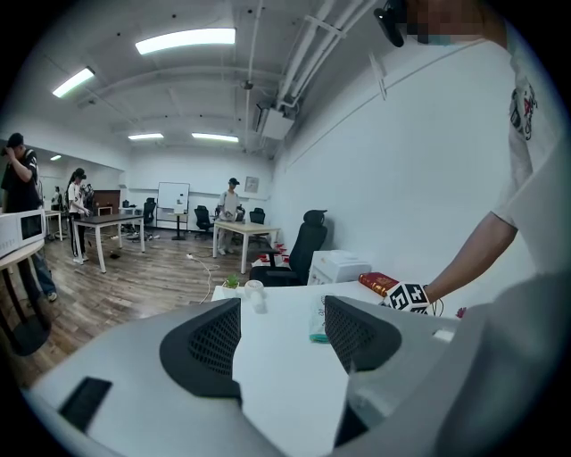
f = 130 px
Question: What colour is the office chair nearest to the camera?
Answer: The nearest office chair is black.

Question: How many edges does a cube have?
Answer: A cube has twelve edges.

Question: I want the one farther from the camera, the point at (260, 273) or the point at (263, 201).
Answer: the point at (263, 201)

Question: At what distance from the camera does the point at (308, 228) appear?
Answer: approximately 1.41 m

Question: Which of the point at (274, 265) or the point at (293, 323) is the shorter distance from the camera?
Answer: the point at (293, 323)

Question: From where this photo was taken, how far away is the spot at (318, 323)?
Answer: approximately 0.34 m

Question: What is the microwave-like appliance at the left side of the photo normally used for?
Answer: A microwave is normally used for heating or cooking food.

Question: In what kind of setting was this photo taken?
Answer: It was taken in a large indoor room with white walls, several tables and a wood-look floor.

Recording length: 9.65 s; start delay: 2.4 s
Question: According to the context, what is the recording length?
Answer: 9.65 s

